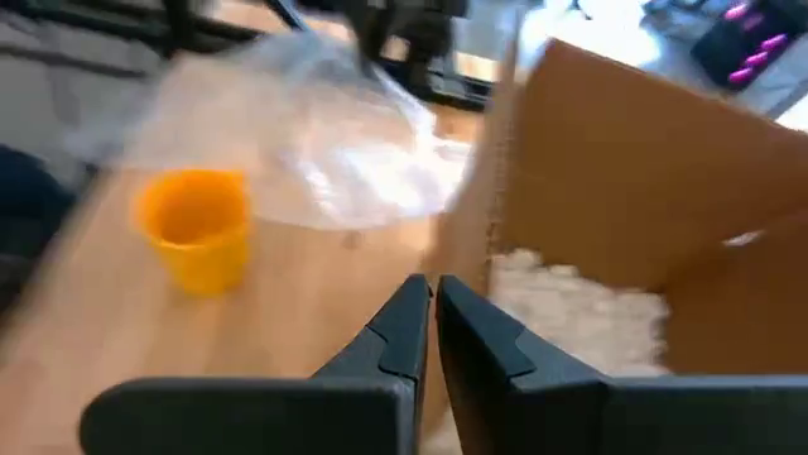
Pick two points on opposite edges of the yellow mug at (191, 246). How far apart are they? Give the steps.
Actual size ≈ 11.4 cm
Opposite edges: (191, 169), (191, 293)
Size in pixels = 293 − 169 = 124 px
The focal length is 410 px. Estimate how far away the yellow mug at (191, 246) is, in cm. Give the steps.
Distance from the camera = focal length × actual size / size in pixels = 410 × 11.4 / 124 = 37.7 cm
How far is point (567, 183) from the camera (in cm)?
34.6
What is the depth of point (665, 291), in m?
0.409
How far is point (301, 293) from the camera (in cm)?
40.8
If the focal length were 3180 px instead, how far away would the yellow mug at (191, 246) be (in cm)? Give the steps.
Distance from the camera = focal length × actual size / size in pixels = 3180 × 11.4 / 124 = 292.4 cm
